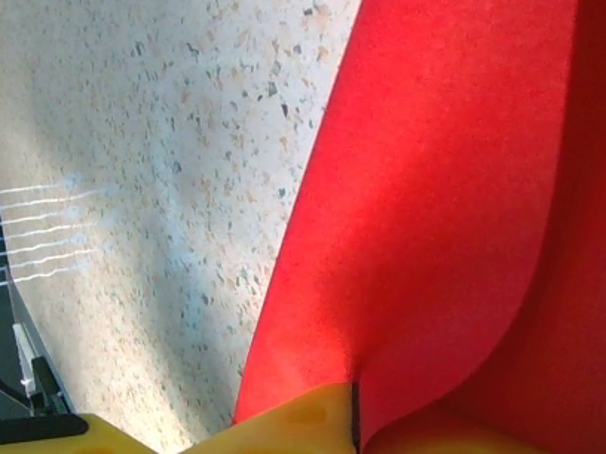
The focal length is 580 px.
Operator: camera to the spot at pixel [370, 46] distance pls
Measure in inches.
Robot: 3.0in
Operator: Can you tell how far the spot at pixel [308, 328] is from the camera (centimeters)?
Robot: 9.9cm
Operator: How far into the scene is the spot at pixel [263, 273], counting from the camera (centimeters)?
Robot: 12.9cm
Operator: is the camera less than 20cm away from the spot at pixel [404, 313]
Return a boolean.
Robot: true
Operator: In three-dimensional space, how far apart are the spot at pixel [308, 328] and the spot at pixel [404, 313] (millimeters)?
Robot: 23mm
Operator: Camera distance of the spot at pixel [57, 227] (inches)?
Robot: 13.8in
